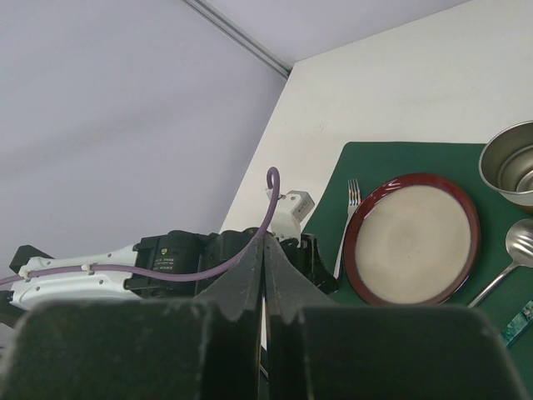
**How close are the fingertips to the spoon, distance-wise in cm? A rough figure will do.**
32

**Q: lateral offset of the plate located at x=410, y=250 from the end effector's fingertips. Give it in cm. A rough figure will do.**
right by 20

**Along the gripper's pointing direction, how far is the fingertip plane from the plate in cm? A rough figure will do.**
15

